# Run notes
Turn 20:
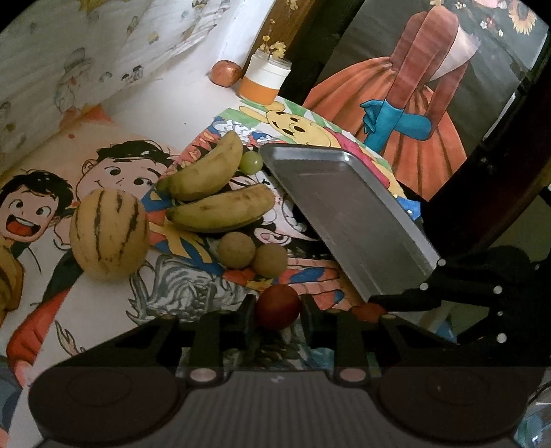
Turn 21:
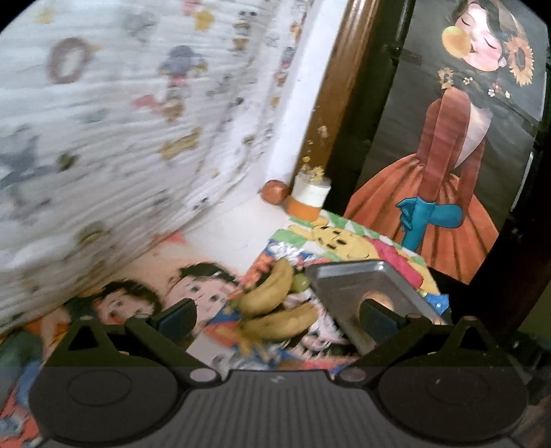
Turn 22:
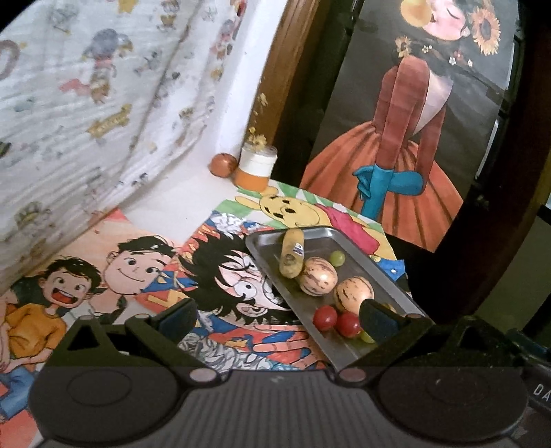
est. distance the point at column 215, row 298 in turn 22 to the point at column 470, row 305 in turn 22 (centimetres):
86.5
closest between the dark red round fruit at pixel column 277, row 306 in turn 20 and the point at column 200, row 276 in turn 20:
dark red round fruit at pixel column 277, row 306 in turn 20
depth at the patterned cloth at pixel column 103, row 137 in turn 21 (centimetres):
15.7
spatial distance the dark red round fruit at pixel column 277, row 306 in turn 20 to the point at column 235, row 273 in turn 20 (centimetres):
5.2
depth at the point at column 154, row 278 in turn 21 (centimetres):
28.2
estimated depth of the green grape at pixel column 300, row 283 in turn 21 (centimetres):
34.8
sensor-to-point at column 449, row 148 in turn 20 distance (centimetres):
68.7
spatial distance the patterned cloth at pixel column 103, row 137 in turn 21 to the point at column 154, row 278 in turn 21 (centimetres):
17.9
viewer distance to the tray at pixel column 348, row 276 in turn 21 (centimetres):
42.0
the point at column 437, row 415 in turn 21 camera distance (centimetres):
3.7
